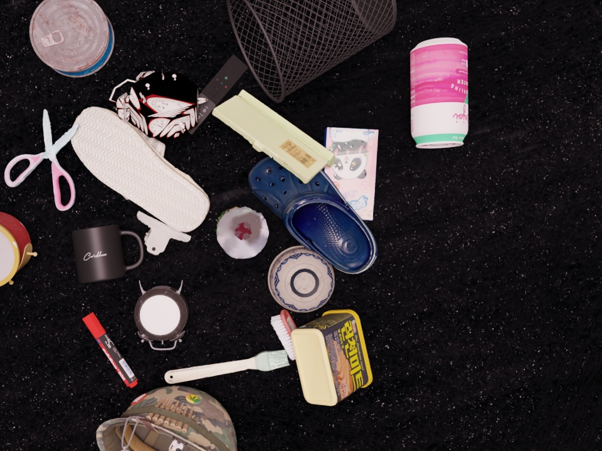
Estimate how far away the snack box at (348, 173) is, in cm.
97.0
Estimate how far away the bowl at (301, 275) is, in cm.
96.3
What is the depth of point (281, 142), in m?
0.885
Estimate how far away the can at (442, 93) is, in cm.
93.7
